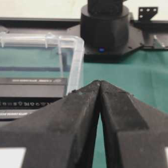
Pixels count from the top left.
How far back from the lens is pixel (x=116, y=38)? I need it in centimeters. 75.6
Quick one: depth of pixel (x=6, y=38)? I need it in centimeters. 51.5
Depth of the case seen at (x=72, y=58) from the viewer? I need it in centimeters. 48.0
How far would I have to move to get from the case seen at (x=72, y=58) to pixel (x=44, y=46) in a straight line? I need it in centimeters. 6.4
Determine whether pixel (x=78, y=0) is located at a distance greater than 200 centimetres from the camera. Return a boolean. true
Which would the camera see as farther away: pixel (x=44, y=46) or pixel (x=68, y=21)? pixel (x=68, y=21)
